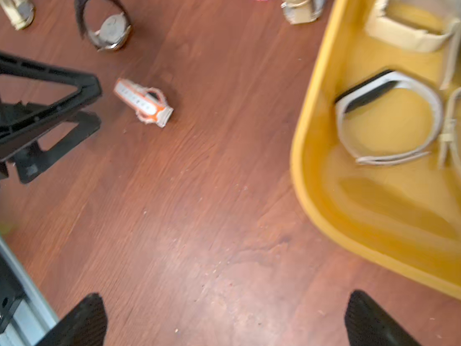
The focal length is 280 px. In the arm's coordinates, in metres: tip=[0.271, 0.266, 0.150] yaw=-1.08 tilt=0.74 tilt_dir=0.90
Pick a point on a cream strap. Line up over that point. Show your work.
Cream strap: at (390, 79)
Where the gripper would land: (290, 256)
Error right in the image ≈ 0.078 m
Error up in the image ≈ 0.120 m
Image right, in the arm's axes = (cos(yaw), sin(yaw)) = (cos(-1.08), sin(-1.08)) = (0.471, -0.882)
Image up, in the arm's axes = (-sin(yaw), cos(yaw)) = (0.882, 0.471)
Move = error right · image right + error up · image up = 0.078 · (0.471, -0.882) + 0.120 · (0.882, 0.471) = (0.143, -0.012) m
Goal = tip + move = (0.271, 0.266) + (0.143, -0.012) = (0.414, 0.254) m
Length of the move = √(0.143² + (-0.012)²) = 0.144 m
Lined up before moving (within 0.02 m)? 0.144 ≥ 0.02, so no
